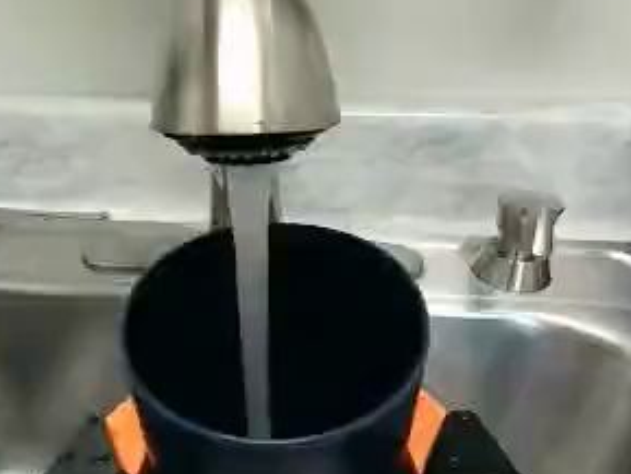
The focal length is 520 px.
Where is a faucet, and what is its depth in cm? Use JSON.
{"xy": [512, 261], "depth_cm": 37.4}
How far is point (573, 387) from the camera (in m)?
0.35
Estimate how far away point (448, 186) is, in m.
0.44
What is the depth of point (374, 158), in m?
0.43
